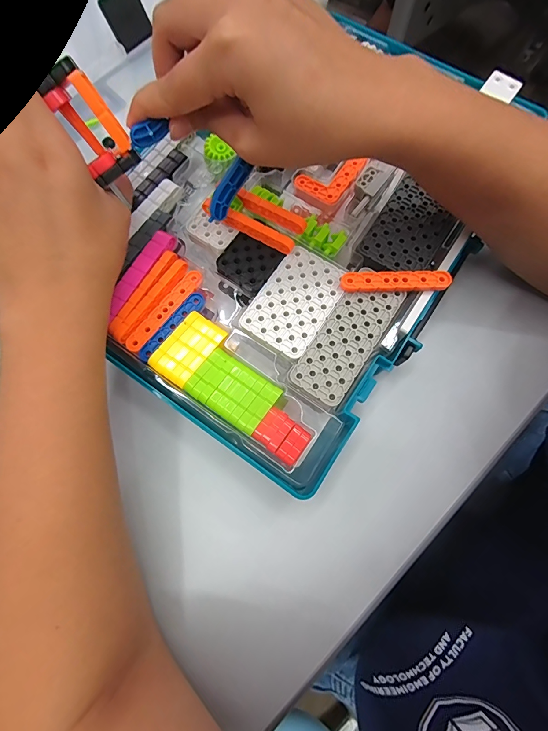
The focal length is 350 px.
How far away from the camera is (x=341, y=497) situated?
251mm

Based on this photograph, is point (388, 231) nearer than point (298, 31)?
No

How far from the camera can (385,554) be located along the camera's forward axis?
9.32 inches

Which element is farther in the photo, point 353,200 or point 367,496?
point 353,200

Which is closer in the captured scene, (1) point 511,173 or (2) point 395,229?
(1) point 511,173

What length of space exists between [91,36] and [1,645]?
56.5cm

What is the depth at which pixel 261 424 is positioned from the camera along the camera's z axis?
0.748ft

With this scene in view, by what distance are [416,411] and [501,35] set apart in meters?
1.59

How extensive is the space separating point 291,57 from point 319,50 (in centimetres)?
1.5

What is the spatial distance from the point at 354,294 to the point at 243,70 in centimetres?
14.5

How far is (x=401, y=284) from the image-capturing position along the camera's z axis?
246 millimetres

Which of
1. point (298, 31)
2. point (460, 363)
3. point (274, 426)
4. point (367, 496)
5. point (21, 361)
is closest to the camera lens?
point (298, 31)

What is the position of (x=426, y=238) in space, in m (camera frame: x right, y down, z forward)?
(0.113, -0.094, 0.262)

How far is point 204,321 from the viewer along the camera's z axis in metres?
0.25

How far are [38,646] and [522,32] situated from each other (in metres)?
1.78

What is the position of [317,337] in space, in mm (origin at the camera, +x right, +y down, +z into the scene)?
(30, -19, 242)

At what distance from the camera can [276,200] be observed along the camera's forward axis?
0.28 metres

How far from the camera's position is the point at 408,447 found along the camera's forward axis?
25.6 cm

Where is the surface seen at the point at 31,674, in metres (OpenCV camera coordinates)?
(-0.108, 0.138, 0.154)

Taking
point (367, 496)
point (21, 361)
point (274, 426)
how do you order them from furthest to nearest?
point (367, 496) > point (274, 426) > point (21, 361)

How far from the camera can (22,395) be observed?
0.17 metres

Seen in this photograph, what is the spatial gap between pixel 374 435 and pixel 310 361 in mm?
76

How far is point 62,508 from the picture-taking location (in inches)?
6.69
